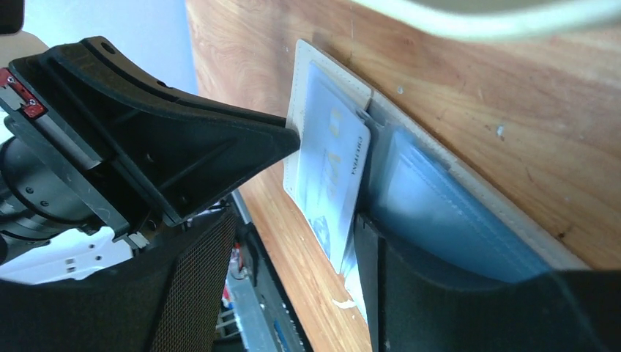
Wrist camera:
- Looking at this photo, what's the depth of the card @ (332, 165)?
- 14.6 centimeters
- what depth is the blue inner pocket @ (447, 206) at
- 9.6 centimeters
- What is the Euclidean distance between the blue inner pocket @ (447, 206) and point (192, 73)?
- 65.4 centimeters
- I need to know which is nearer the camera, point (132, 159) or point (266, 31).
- point (132, 159)
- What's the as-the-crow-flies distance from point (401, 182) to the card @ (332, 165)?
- 4.1 centimeters
